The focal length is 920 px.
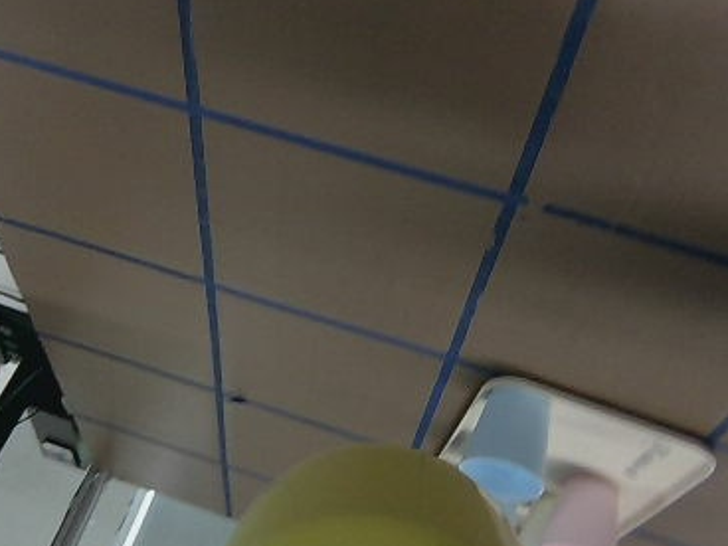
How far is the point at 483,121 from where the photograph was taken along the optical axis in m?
0.604

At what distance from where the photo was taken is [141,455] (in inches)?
53.39

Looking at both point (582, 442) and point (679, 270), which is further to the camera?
point (582, 442)

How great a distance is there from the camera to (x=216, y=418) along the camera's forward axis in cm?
114.4

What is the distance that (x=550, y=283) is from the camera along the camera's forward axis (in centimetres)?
72.5

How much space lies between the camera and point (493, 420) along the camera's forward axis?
2.746 ft

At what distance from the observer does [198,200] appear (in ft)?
2.523

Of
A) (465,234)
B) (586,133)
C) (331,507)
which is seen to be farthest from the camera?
(465,234)

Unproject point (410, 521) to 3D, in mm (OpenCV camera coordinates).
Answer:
(7, 39, 145)

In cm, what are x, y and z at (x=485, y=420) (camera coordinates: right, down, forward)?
(11.0, 13.5, 84.4)

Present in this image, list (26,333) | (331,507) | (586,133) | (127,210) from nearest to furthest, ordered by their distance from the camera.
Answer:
(331,507) < (586,133) < (127,210) < (26,333)

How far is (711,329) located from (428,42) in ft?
1.053

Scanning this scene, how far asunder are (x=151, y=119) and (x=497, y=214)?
0.270 meters

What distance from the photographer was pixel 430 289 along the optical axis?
77.6 centimetres

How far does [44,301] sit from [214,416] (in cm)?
26.3

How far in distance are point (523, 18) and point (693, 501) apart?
60.8cm

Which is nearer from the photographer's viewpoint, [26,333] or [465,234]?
[465,234]

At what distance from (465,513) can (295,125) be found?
527 millimetres

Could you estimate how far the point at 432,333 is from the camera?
830mm

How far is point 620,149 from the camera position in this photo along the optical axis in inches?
23.33

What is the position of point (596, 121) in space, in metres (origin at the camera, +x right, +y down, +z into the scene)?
(0.141, -0.092, 0.579)

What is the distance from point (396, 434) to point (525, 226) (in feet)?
1.359

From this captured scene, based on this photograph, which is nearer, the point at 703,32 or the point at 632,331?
the point at 703,32
